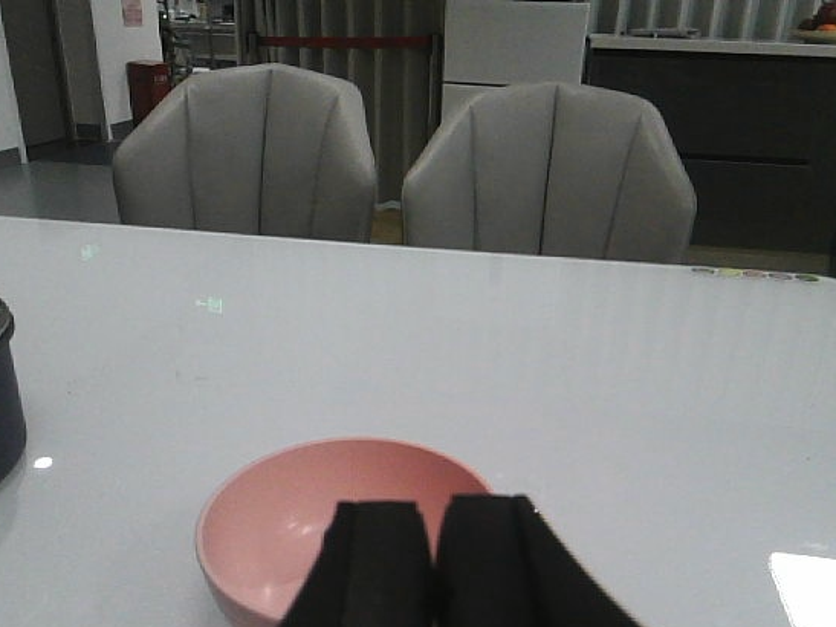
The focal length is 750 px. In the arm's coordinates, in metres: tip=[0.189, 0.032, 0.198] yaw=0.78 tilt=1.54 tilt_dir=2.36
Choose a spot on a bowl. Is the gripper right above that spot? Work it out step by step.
Bowl: pixel (262, 526)
Spot straight below the gripper: (435, 556)
Error right in the image ≈ -0.084 m
Error up in the image ≈ 0.212 m
Image right, in the arm's axes = (cos(yaw), sin(yaw)) = (cos(0.78), sin(0.78)) = (0.711, 0.703)
Image up, in the arm's axes = (-sin(yaw), cos(yaw)) = (-0.703, 0.711)
Move = error right · image right + error up · image up = -0.084 · (0.711, 0.703) + 0.212 · (-0.703, 0.711) = (-0.209, 0.092) m
New position = tip + move = (0.189, 0.032) + (-0.209, 0.092) = (-0.020, 0.124) m
Length of the move = √((-0.209)² + 0.092²) = 0.228 m
Lined up (within 0.02 m)? 0.228 ≥ 0.02, so no
